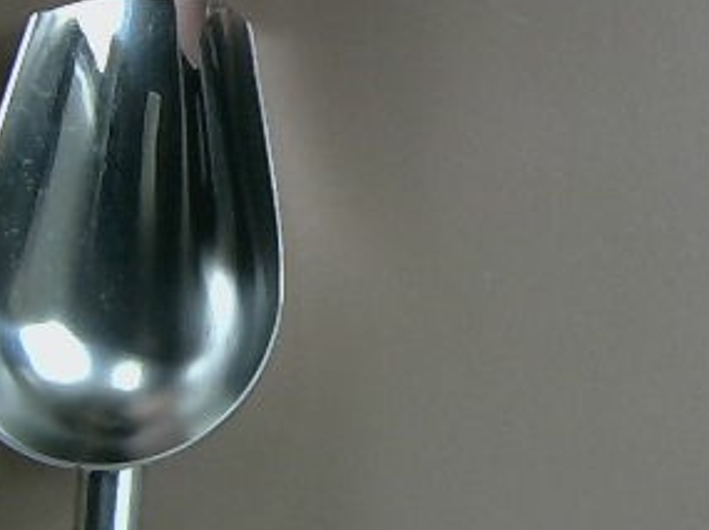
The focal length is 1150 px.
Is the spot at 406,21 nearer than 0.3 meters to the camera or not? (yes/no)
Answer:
no
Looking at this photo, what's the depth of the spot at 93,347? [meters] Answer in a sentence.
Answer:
The camera is separated from the spot at 93,347 by 0.368 meters.
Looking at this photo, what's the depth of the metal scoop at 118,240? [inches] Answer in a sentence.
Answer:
From where the picture was taken, the metal scoop at 118,240 is about 14.5 inches away.
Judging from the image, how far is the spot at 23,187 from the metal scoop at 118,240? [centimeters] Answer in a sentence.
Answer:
The estimated distance from the metal scoop at 118,240 to the spot at 23,187 is 3.2 centimeters.
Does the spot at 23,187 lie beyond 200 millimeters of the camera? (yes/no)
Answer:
yes
